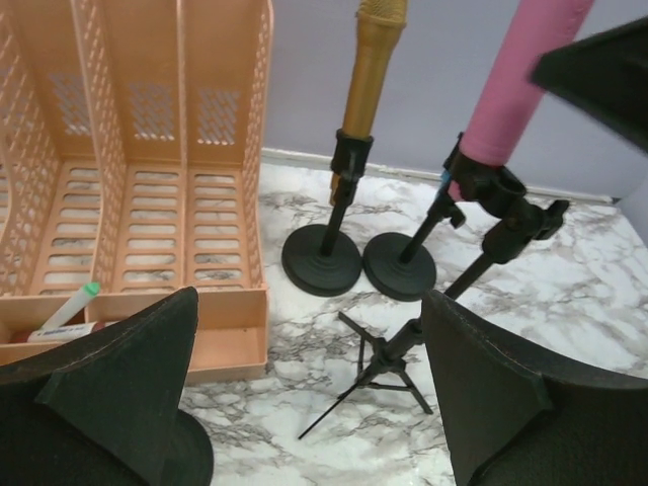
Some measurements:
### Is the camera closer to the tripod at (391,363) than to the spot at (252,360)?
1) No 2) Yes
2

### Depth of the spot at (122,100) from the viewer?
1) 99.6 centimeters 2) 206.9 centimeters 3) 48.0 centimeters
3

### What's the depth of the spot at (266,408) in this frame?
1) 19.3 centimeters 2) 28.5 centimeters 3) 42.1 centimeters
3

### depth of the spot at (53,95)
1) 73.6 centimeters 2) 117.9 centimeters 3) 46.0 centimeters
3

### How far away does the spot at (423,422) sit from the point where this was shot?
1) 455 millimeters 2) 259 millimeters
1

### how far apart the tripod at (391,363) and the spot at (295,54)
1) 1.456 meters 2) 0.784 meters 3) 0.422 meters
3

